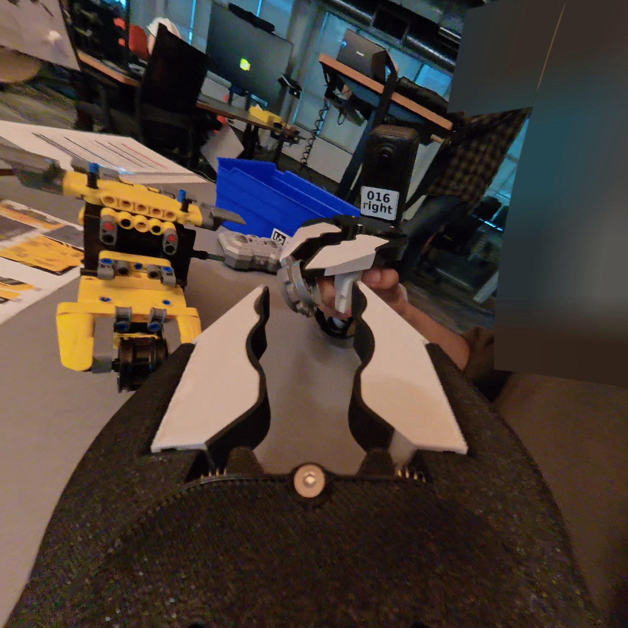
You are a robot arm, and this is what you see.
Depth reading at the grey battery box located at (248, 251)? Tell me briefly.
About 37 cm.
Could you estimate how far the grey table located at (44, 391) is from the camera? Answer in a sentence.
That's 17 cm.
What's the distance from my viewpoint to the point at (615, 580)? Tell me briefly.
Around 14 cm.
